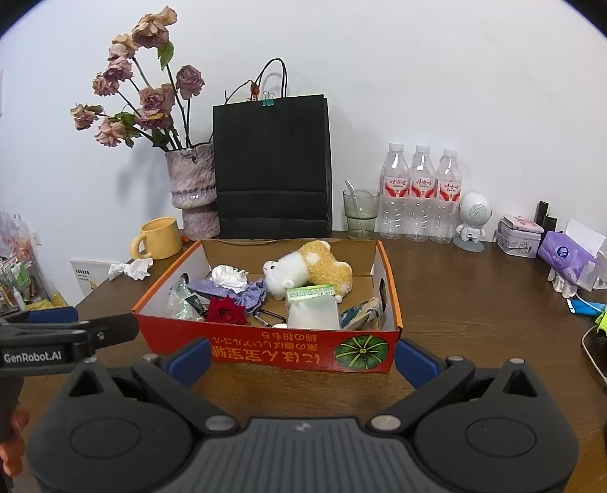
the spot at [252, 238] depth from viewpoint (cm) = 64.6
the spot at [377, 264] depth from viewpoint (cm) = 45.7
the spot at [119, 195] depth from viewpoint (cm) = 80.7
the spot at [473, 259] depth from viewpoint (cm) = 55.4
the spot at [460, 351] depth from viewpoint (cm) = 33.2
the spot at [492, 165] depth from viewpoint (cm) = 54.4
